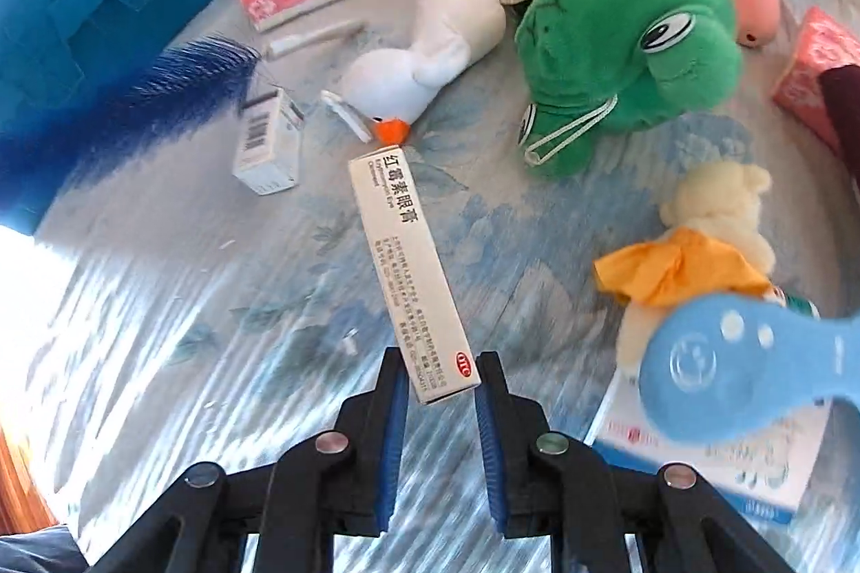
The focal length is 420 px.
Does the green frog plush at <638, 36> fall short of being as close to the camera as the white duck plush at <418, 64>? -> No
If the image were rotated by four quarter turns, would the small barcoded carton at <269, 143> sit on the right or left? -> Left
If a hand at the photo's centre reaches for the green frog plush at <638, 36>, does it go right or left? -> Right
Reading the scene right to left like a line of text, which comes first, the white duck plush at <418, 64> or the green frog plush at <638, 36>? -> The green frog plush
